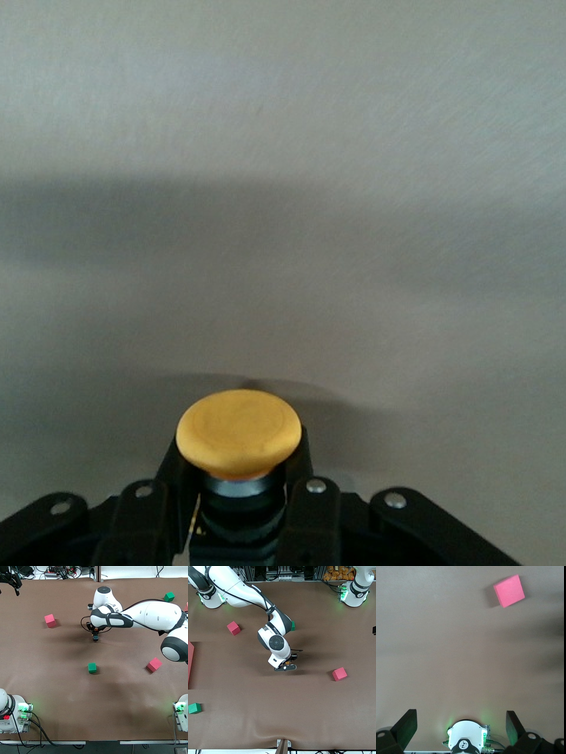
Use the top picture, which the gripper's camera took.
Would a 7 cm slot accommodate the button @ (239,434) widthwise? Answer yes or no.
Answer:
yes
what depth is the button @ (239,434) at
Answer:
14.3 cm
